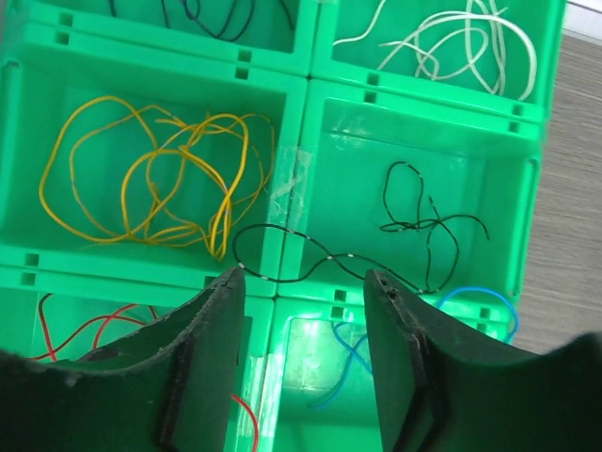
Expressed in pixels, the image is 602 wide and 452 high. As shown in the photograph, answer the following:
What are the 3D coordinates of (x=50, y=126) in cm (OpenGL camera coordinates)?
(-16.1, 6.4, -26.6)

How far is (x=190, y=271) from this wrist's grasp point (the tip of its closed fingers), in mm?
92

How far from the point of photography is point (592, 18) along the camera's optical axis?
1.047ft

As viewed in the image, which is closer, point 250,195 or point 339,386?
point 250,195

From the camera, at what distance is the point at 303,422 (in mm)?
305

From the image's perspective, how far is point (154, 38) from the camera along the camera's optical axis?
0.211 metres

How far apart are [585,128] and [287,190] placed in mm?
271

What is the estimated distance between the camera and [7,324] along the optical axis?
0.252 m

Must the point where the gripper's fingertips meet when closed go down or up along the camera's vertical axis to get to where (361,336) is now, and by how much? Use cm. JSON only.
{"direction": "down", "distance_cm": 6.6}

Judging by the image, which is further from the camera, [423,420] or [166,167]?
[166,167]

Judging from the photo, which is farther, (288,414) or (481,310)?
(288,414)

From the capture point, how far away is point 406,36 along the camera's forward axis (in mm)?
301

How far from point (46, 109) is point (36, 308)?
0.128m

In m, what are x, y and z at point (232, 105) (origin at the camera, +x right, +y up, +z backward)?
(-0.042, 0.075, -0.255)

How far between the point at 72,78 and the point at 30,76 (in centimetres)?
2.2

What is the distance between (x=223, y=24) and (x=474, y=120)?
183 mm

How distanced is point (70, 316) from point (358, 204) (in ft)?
0.701

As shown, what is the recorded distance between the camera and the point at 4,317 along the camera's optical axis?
0.815 feet

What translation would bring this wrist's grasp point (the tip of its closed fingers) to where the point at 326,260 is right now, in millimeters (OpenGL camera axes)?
(16, -6, -145)

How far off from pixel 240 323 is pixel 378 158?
0.677ft

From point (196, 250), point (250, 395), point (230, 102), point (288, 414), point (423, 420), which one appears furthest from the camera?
point (288, 414)

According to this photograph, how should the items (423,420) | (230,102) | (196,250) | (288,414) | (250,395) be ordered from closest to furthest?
(423,420) < (250,395) < (230,102) < (196,250) < (288,414)

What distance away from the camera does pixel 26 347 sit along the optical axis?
0.274m

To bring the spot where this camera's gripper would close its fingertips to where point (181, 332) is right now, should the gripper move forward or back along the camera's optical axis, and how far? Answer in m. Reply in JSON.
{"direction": "back", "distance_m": 0.062}

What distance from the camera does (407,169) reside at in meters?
0.307

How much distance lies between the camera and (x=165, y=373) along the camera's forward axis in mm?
64

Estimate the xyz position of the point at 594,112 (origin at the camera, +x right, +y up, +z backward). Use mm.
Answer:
(244, 94, -324)
